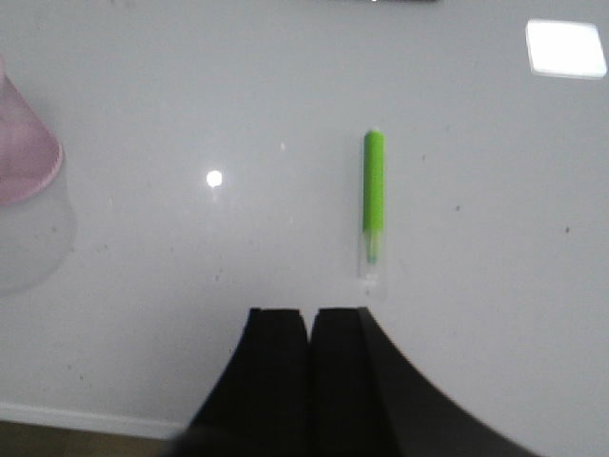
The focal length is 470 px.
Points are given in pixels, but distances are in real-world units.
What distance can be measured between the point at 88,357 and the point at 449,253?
0.858 ft

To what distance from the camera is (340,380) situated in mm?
91

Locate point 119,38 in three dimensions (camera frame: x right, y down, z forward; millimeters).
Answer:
(-173, -170, 450)

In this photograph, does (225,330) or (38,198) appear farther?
(38,198)

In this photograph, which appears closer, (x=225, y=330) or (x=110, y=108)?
(x=225, y=330)

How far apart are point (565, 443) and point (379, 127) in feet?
0.851

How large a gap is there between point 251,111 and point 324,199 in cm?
10.7

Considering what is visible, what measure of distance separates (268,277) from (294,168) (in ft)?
0.314

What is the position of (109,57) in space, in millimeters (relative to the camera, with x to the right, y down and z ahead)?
(-177, -148, 438)

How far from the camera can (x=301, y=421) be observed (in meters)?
0.077

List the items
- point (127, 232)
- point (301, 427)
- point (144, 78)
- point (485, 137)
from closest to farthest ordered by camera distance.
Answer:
point (301, 427) < point (127, 232) < point (485, 137) < point (144, 78)

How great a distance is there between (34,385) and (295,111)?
0.919 feet

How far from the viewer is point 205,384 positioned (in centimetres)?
30.6

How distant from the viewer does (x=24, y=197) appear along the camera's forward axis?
369mm

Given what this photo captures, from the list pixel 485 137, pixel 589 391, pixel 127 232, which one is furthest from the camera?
pixel 485 137

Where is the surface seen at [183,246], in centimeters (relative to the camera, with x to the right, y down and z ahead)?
(-8.8, 2.1, 35.0)

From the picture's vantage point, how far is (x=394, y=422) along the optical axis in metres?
0.076

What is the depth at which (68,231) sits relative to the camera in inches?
14.03

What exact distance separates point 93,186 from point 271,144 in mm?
146

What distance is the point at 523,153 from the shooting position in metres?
0.385

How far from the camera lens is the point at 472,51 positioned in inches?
17.18

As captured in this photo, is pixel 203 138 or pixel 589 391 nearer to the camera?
pixel 589 391

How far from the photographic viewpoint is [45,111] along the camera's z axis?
0.409 metres
